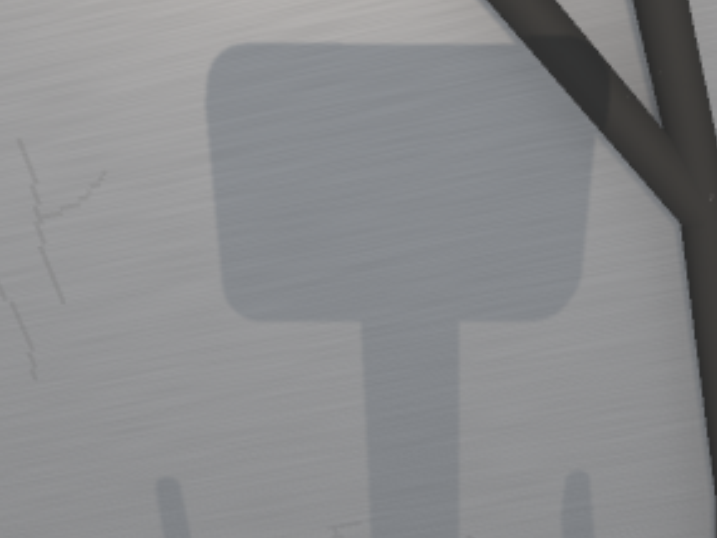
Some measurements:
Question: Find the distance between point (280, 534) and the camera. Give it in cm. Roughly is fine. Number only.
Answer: 15

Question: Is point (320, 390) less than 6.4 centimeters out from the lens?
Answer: no

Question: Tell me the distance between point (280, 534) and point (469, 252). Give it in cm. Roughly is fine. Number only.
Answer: 6

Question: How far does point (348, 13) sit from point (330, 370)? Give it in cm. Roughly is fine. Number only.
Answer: 5

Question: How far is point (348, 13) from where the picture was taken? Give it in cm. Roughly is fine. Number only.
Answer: 11

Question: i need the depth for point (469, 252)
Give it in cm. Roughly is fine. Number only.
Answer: 13

